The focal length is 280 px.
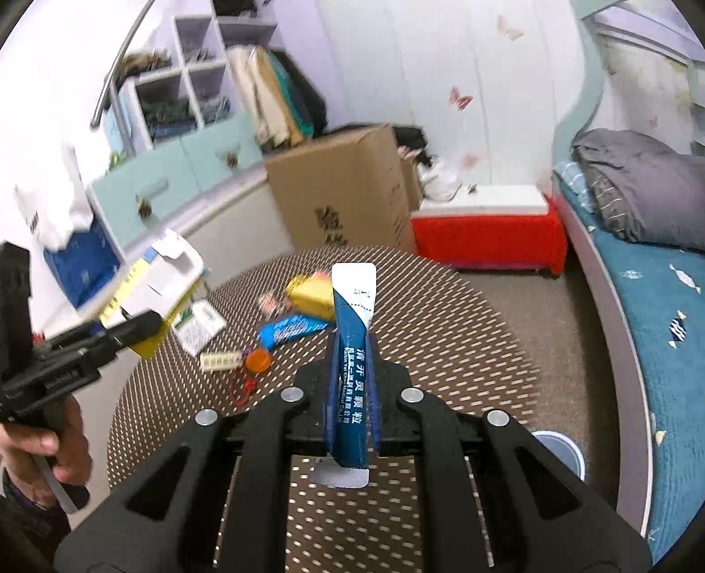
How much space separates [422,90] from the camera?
1.157 metres

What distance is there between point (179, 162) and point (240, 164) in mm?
297

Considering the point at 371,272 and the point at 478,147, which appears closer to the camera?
the point at 371,272

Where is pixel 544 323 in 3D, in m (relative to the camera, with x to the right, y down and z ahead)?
(0.853, 0.176, 1.015)

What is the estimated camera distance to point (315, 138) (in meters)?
1.215

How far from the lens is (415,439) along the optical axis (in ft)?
0.221

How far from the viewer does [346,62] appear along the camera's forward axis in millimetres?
1164

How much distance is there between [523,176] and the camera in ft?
4.054

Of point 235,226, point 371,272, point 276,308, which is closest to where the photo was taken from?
point 371,272

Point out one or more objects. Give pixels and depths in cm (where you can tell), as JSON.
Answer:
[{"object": "teal sheet", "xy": [667, 332]}, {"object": "blue wrapper", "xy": [291, 330], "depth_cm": 33.8}, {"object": "large cardboard box", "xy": [345, 192], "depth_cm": 94.4}, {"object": "yellow wrapper", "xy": [312, 293], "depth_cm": 31.8}, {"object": "white packet", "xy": [198, 327], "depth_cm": 37.1}, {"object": "red storage box", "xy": [486, 237], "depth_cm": 120.5}]

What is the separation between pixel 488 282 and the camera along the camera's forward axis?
52.29 inches

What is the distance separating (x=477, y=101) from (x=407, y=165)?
553mm

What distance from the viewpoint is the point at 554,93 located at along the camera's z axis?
85.8cm

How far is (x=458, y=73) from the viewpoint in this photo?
1026 mm

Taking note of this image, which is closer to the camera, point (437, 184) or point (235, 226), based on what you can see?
point (235, 226)

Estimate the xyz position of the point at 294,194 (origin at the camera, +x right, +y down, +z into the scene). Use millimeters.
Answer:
(-226, -358, 1027)

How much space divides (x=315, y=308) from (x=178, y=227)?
760mm

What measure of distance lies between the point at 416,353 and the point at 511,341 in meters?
0.102
